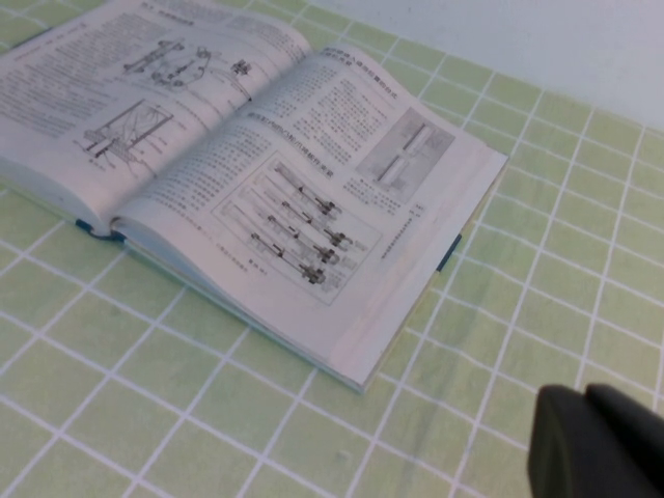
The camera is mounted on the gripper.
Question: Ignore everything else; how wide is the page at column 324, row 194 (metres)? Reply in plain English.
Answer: 0.177 m wide.

